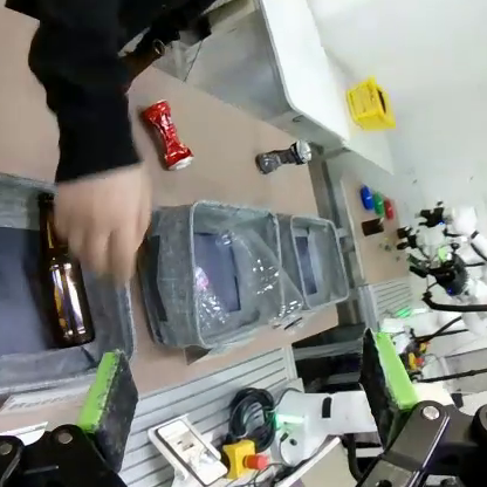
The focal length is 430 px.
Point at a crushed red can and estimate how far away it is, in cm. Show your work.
Location: (176, 155)
Edges: (152, 106), (182, 168)
Size in pixels = √((182 - 152)² + (168 - 106)²) = 69 px
Physical size ≈ 12.5 cm
Distance = focal length · physical size / size in pixels = 430 · 12.5 / 69 = 77.9 cm
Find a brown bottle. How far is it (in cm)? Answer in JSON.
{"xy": [64, 292], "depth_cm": 48.8}
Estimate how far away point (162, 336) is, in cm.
63.8
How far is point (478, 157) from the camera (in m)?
3.053
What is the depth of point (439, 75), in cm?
268.0
